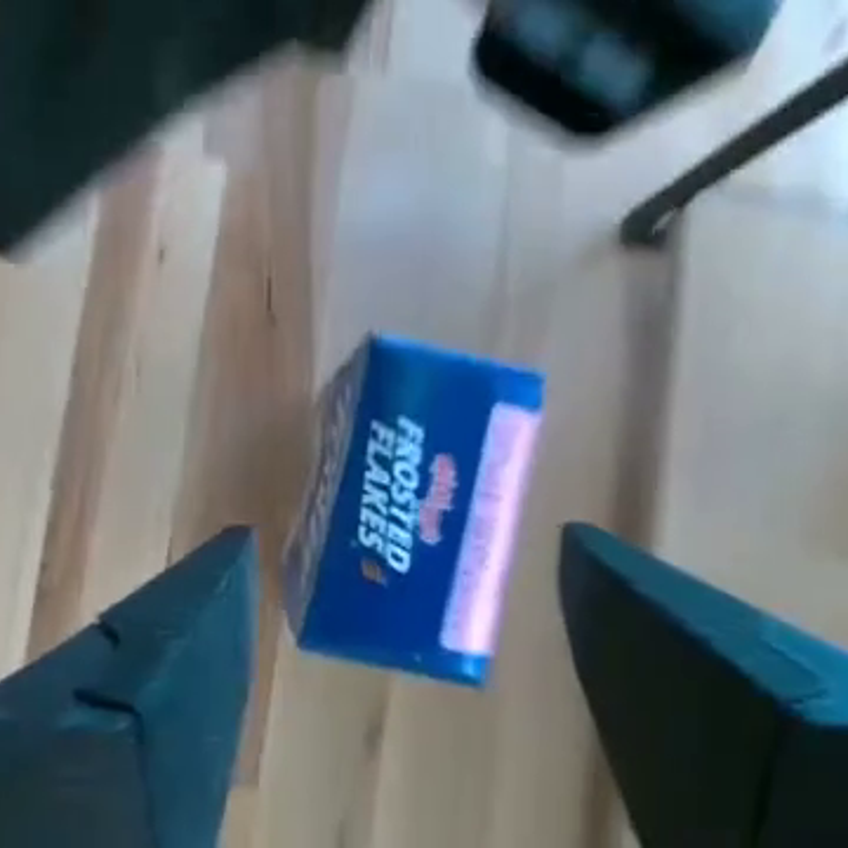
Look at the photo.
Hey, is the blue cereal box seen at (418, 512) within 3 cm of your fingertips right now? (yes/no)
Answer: No.
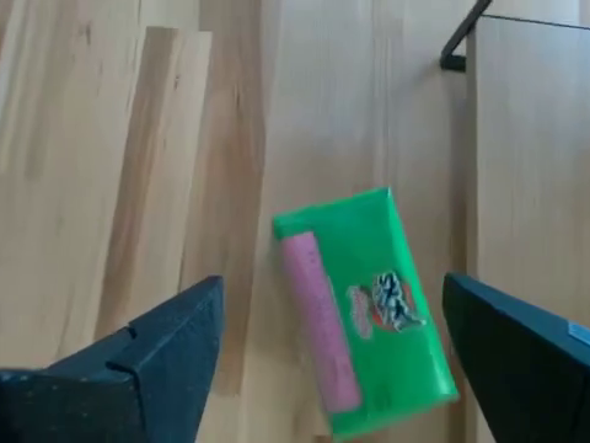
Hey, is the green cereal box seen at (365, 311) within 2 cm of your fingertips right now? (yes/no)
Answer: No.
